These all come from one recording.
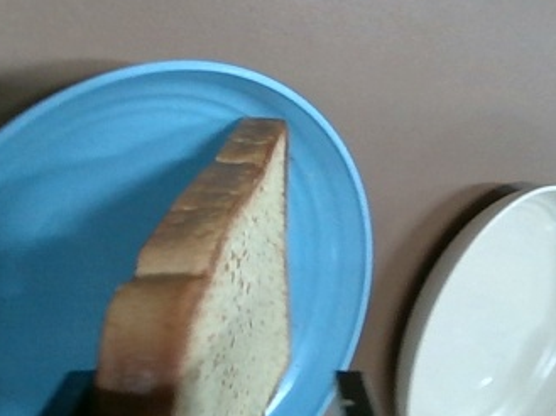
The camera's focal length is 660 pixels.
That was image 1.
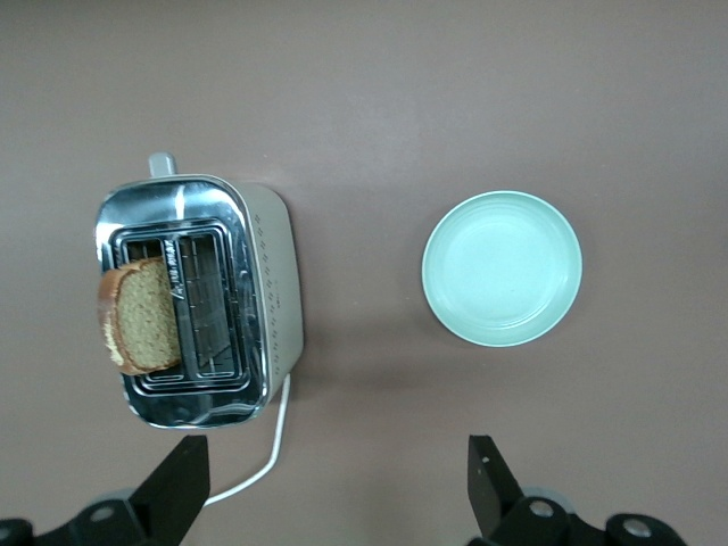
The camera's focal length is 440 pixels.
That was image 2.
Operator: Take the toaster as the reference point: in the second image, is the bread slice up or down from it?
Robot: down
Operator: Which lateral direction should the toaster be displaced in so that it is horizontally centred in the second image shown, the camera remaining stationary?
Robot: right
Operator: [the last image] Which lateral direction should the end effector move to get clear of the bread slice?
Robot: right
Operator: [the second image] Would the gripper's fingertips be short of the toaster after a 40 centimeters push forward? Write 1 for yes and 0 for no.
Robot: 0
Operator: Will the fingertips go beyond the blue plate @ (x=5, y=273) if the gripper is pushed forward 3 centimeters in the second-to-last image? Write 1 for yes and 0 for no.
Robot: 0
